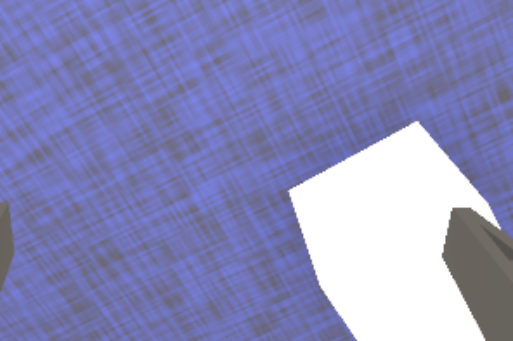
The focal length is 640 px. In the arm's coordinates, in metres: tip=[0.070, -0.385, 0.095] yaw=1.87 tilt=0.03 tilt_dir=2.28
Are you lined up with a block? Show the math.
Block: pixel (401, 270)
Spot straight below the gripper: (202, 51)
Gap right in the picture ≈ 0.062 m
Gap up in the picture ≈ -0.054 m
Picture right, in the arm's axes = (cos(yaw), sin(yaw)) = (cos(1.87), sin(1.87)) = (-0.295, 0.956)
Picture up, in the arm's axes = (-sin(yaw), cos(yaw)) = (-0.956, -0.295)
Move = gap right × picture right + gap up × picture up = 0.062 × (-0.295, 0.956) + (-0.054) × (-0.956, -0.295) = (0.033, 0.075) m
Target = tip + move = (0.070, -0.385) + (0.033, 0.075) = (0.103, -0.310) m
Length of the move = √(0.033² + 0.075²) = 0.082 m
Lined up (within 0.02 m)? 0.082 ≥ 0.02, so no
